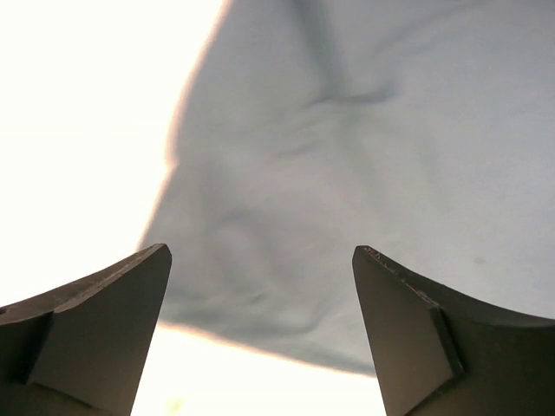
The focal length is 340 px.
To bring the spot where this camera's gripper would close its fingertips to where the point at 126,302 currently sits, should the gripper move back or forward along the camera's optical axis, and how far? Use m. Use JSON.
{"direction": "back", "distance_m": 0.043}

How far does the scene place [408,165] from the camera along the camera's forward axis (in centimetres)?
30.3

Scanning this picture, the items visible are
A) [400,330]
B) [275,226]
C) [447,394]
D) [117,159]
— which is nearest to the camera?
[447,394]

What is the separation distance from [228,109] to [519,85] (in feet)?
0.856

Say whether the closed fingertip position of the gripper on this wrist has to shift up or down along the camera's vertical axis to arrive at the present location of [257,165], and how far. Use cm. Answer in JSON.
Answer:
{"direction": "up", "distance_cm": 5.7}

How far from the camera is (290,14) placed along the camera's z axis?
25.4 cm

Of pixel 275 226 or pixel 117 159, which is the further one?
pixel 275 226

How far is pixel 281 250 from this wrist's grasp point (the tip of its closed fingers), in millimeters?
155

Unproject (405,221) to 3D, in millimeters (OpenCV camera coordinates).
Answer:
(123, 7, 318)

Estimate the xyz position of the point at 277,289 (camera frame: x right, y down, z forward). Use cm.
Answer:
(0.3, 7.0, 31.4)

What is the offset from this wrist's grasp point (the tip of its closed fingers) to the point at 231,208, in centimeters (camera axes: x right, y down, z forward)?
(-3.1, -2.1, 13.6)

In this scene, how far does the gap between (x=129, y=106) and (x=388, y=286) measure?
22.9 cm

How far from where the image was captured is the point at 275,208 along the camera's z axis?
0.292 m

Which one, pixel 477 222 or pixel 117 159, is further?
pixel 477 222

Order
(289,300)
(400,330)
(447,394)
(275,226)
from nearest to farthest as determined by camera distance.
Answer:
(447,394) < (400,330) < (275,226) < (289,300)

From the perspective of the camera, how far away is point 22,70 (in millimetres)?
233

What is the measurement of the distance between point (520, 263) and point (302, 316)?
24.1 centimetres

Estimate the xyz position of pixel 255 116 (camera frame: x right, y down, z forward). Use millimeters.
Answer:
(-15, -77, 269)

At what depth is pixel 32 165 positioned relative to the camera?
25.0 centimetres

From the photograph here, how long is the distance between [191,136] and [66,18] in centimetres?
11.3

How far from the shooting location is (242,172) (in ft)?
0.915

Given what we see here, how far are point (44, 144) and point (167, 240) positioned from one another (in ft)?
0.377

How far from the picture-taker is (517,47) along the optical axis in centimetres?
29.2

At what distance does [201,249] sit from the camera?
29.0 cm

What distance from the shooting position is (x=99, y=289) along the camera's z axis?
0.305 feet

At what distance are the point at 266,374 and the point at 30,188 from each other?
0.266 metres

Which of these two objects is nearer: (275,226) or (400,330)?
(400,330)
